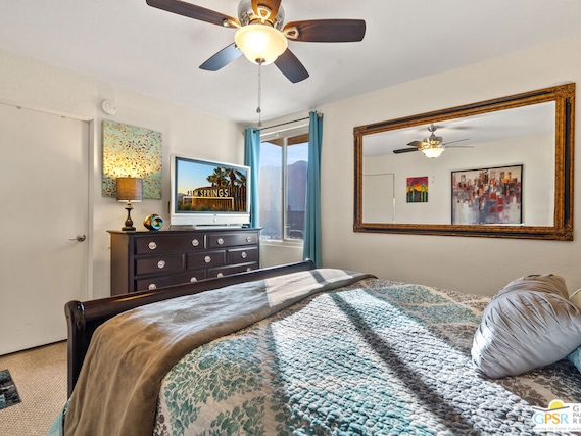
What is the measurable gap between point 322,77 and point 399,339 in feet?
8.39

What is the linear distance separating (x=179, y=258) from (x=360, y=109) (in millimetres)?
2509

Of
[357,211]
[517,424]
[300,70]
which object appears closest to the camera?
[517,424]

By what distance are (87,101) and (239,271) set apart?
234 centimetres

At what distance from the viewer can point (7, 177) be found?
2.71m

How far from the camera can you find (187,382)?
89 centimetres

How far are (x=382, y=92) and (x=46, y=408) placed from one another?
148 inches

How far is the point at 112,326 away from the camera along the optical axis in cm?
123

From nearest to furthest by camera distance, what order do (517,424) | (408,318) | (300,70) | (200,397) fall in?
(517,424), (200,397), (408,318), (300,70)

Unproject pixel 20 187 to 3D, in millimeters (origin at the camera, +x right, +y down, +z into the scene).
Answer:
(-2415, -275, 2780)

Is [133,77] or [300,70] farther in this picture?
[133,77]

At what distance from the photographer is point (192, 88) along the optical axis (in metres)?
3.25

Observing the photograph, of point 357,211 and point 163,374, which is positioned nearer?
point 163,374

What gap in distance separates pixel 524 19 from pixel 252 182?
3223mm

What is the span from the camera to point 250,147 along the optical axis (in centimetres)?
431

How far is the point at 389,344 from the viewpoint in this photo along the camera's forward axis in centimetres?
106

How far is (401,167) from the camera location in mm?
3101

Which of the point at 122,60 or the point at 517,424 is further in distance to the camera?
the point at 122,60

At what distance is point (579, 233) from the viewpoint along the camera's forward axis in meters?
2.18

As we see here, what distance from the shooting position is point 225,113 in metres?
4.04

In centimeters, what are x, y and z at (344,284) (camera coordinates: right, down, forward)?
(35, 43, 194)

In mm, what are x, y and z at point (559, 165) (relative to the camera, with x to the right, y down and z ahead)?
(2051, -398, 2255)

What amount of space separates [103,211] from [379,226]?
2.87m
